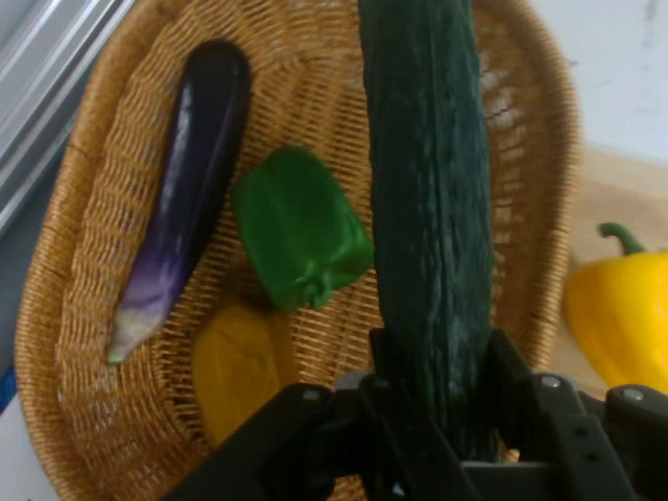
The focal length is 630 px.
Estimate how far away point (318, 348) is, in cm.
37.2
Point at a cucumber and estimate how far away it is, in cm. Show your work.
Location: (428, 208)
Endpoints: (373, 234), (490, 226)
Apparent size = sqrt((490 - 373)**2 + (234 - 226)**2) = 117 px
Real size ~ 2.9 cm
Depth = focal length * real size / apparent size = 630 * 2.9 / 117 = 15.6 cm
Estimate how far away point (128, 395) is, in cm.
37.1
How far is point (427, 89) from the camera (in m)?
0.153
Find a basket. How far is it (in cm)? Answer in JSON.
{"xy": [85, 313], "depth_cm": 35.9}
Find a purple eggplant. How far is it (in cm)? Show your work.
Location: (183, 187)
Endpoints: (148, 338), (230, 42)
Apparent size = sqrt((230 - 148)**2 + (338 - 42)**2) = 307 px
Real size ~ 18.5 cm
Depth = focal length * real size / apparent size = 630 * 18.5 / 307 = 38.0 cm
